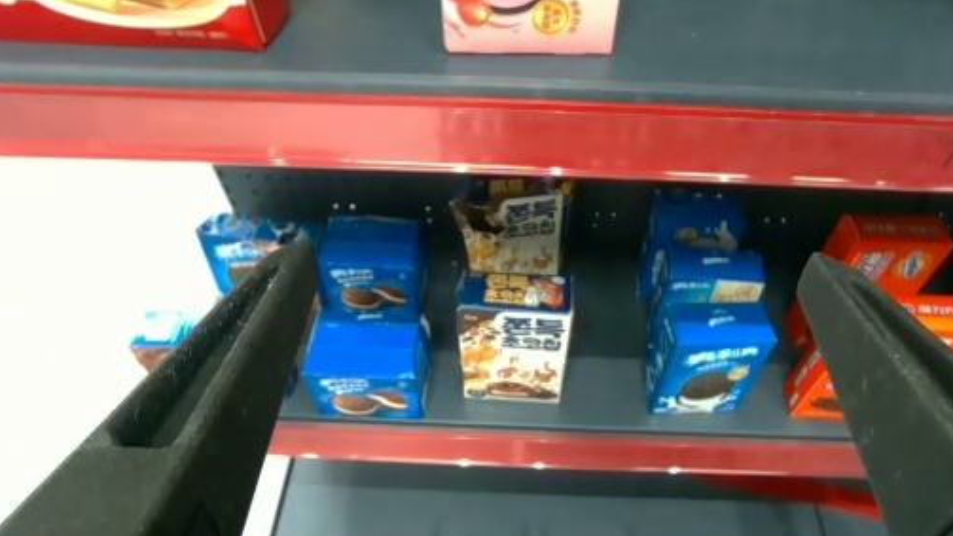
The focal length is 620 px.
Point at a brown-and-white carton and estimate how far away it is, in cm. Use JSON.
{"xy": [514, 334], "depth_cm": 59.0}
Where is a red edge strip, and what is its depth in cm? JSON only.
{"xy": [510, 125], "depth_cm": 31.9}
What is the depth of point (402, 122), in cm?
31.9
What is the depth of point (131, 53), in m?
0.342
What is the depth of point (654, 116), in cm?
31.4
